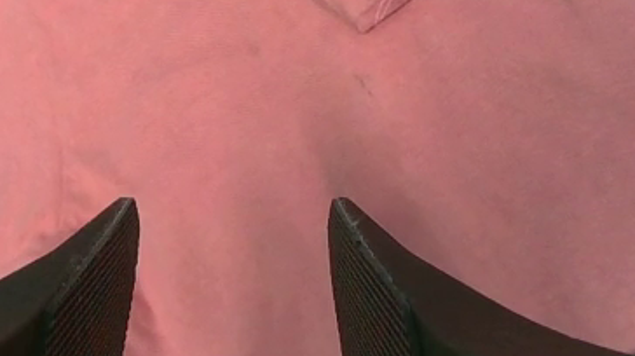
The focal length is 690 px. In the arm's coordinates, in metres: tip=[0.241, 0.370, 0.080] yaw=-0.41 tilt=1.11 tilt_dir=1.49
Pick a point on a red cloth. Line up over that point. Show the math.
Red cloth: at (91, 28)
Spot straight below the gripper: (347, 215)
Error right in the image ≈ -0.104 m
Error up in the image ≈ 0.071 m
Image right, in the arm's axes = (cos(yaw), sin(yaw)) = (cos(-0.41), sin(-0.41)) = (0.917, -0.399)
Image up, in the arm's axes = (-sin(yaw), cos(yaw)) = (0.399, 0.917)
Move = error right × image right + error up × image up = -0.104 × (0.917, -0.399) + 0.071 × (0.399, 0.917) = (-0.067, 0.107) m
Target = tip + move = (0.241, 0.370) + (-0.067, 0.107) = (0.174, 0.477) m
Distance to move = √((-0.067)² + 0.107²) = 0.126 m
Lined up before the move (within 0.02 m)? 0.126 ≥ 0.02, so no
